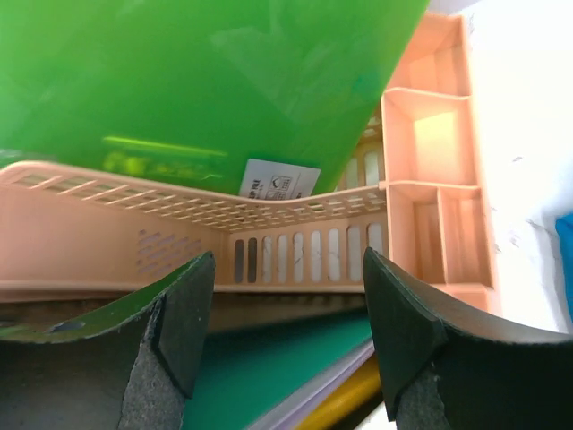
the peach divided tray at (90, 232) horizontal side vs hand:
left
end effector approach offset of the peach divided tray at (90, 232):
0.116 m
